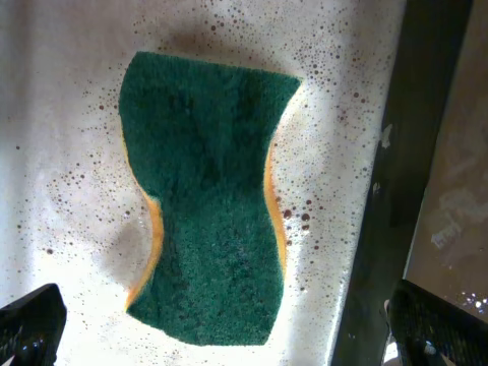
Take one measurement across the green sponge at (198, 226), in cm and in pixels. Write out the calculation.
Real size ≈ 11.1 cm
Opposite edges: (190, 343), (211, 63)
Size in pixels = √((211 - 190)² + (343 - 63)²) = 281 px
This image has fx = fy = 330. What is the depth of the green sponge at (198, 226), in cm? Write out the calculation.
Distance from the camera = focal length × real size / size in pixels = 330 × 11.1 / 281 = 13.0 cm
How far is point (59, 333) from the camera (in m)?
0.095
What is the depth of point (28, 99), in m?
0.146
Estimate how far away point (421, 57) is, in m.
0.143
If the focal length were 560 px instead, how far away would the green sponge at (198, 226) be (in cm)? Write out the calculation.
Distance from the camera = focal length × real size / size in pixels = 560 × 11.1 / 281 = 22.1 cm
